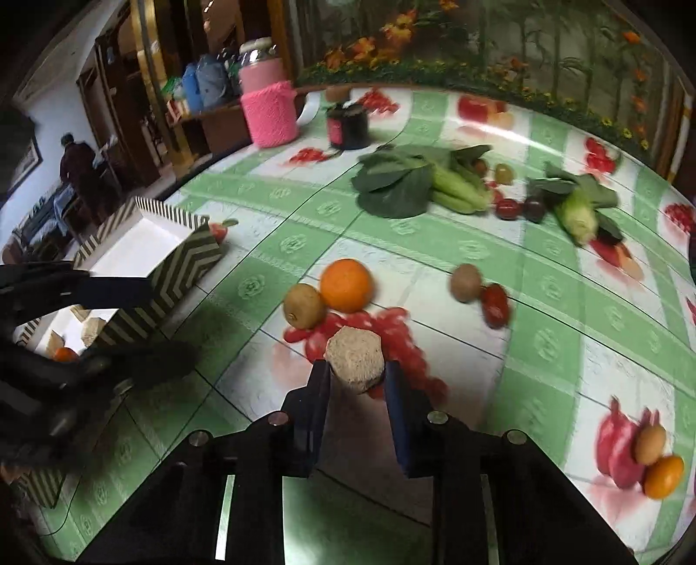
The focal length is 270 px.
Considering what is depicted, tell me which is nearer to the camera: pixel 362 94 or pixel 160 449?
pixel 160 449

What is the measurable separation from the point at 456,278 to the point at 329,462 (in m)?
0.12

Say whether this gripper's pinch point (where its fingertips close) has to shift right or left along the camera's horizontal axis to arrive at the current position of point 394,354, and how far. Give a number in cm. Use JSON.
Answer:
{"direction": "right", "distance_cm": 2.0}

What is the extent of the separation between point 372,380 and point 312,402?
1.43 inches

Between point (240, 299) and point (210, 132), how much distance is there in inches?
64.38

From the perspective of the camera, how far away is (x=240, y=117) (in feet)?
3.45

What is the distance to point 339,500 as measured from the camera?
0.315 ft

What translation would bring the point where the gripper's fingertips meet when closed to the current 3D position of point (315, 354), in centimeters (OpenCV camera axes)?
(-2.3, -0.6, 1.5)

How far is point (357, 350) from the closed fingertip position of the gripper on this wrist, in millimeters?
16

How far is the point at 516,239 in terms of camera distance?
19.1 centimetres

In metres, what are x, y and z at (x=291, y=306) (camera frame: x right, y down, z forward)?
(-0.035, 0.004, 0.143)

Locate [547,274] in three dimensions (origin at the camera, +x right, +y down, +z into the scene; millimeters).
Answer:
(147, -19, 166)

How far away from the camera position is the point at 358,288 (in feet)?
0.47

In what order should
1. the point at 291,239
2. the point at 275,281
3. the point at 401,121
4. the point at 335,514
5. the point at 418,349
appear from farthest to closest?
1. the point at 401,121
2. the point at 291,239
3. the point at 275,281
4. the point at 418,349
5. the point at 335,514

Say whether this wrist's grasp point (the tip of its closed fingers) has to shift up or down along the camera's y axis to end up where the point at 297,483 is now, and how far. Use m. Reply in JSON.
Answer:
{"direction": "down", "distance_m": 0.050}

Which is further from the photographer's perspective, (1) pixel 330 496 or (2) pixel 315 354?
(2) pixel 315 354

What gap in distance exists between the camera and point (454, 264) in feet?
0.58

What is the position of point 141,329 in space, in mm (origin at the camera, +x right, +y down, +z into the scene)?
(-156, 22, 148)

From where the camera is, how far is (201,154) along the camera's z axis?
159.3cm

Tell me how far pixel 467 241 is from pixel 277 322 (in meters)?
0.15

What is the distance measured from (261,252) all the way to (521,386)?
202 mm

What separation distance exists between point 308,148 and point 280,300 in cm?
27.6

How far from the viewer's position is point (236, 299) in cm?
17.3

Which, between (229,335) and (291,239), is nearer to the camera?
(229,335)

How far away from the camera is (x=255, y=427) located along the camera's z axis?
2.84 inches

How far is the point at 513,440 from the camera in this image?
6.2 cm

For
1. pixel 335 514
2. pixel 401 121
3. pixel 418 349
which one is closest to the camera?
pixel 335 514
